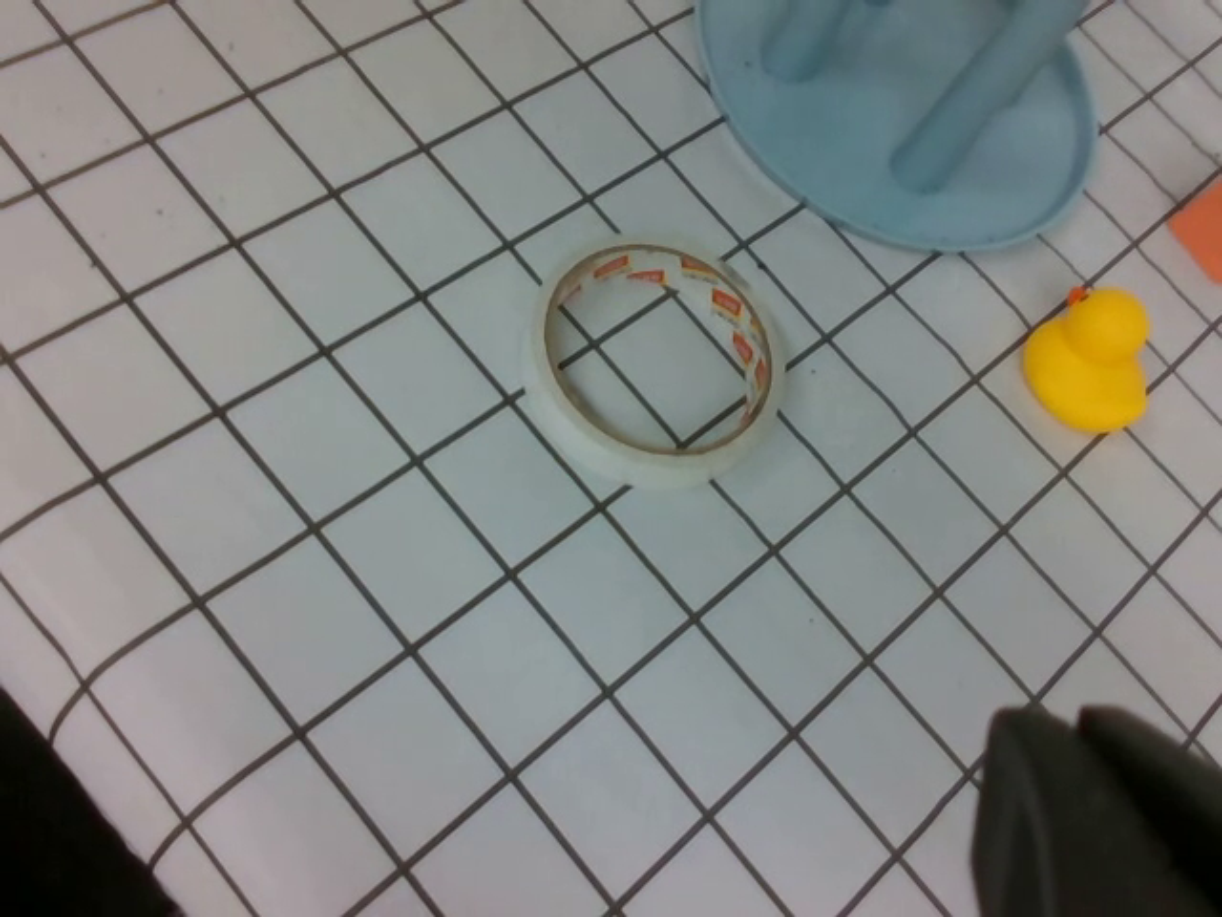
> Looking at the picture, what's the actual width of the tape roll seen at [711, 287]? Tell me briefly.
It measures about 9.1 cm.
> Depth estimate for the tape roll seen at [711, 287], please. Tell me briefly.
Maybe 42.3 cm.
